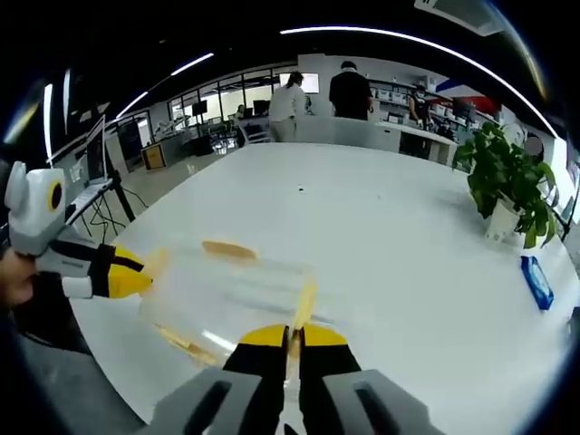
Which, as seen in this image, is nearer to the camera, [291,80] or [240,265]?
[240,265]

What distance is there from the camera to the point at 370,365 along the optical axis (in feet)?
0.541

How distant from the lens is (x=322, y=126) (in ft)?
3.007

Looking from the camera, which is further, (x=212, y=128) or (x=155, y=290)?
(x=212, y=128)

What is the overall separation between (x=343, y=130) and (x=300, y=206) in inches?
28.05

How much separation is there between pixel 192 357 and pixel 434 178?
89.4 cm

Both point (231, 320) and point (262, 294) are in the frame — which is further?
point (262, 294)

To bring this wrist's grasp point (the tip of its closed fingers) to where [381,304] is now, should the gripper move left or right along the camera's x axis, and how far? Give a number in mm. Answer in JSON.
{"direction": "right", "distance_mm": 114}

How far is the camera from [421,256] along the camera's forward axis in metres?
0.289

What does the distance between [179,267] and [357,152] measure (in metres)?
0.859

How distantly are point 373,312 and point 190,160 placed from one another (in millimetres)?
4210

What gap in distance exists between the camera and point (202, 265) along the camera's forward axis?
12.04 inches

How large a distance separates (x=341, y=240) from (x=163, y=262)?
349 millimetres

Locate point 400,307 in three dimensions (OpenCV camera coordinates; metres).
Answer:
(0.153, 0.107, 0.220)

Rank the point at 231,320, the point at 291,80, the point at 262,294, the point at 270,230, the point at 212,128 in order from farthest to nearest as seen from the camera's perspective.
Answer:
1. the point at 212,128
2. the point at 291,80
3. the point at 270,230
4. the point at 262,294
5. the point at 231,320

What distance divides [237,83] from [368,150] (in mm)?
4618

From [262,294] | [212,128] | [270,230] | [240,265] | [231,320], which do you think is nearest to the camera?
[231,320]

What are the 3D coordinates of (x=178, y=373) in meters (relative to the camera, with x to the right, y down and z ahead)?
(-0.140, 0.179, 0.156)

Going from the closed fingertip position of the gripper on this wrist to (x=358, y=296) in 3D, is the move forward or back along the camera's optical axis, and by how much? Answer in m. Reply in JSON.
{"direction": "forward", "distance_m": 0.116}

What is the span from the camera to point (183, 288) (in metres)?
0.266

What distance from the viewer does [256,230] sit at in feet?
1.236

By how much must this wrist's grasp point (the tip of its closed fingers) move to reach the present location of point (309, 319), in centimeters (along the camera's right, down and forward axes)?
(1.2, 5.6, 9.4)

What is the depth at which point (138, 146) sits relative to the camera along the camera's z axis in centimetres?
366.2

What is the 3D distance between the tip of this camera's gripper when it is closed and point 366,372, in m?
0.078

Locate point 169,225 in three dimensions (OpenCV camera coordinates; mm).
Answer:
(-311, -15, 420)

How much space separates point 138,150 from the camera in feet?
12.169

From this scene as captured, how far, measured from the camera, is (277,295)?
0.256m
